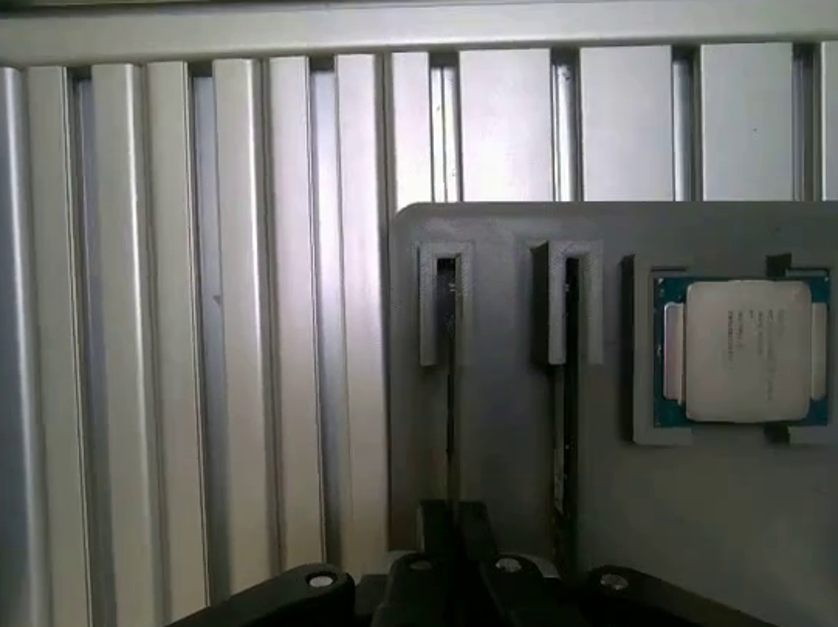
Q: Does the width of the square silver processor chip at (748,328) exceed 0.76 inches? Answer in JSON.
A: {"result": true}
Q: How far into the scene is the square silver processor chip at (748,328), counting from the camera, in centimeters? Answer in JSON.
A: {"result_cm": 17.9}
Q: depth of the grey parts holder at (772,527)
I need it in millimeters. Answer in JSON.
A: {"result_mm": 194}
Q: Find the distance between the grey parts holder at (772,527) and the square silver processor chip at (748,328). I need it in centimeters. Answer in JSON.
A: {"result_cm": 6.7}
